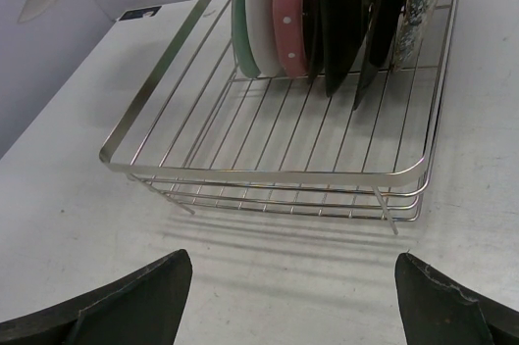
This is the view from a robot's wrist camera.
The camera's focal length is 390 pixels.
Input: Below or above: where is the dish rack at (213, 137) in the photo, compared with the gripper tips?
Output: above
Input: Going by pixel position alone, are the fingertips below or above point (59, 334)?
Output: above
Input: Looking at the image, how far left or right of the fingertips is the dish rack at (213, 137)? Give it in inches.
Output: 5 in to the left
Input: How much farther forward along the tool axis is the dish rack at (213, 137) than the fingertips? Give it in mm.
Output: 319 mm
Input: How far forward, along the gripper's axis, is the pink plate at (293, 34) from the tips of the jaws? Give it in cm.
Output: 30 cm
